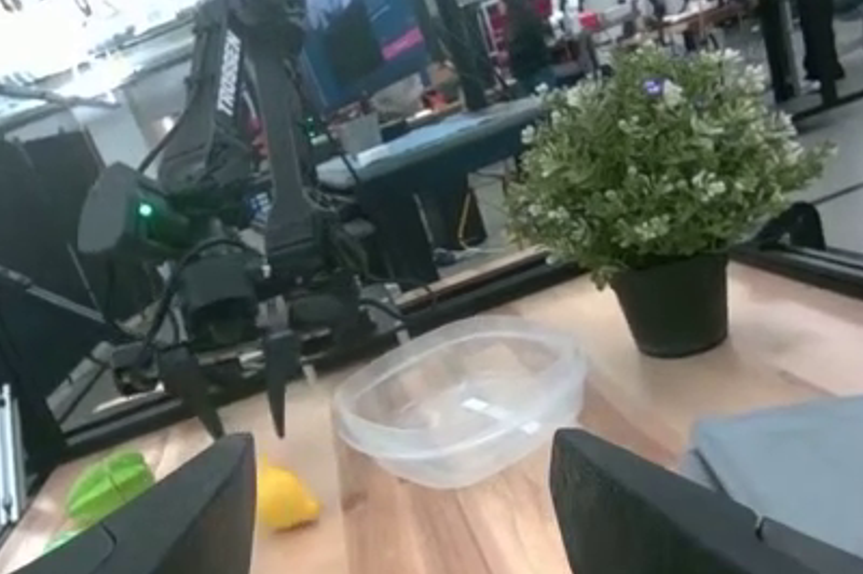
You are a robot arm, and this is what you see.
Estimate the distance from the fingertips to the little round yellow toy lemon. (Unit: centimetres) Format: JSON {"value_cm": 38.5}
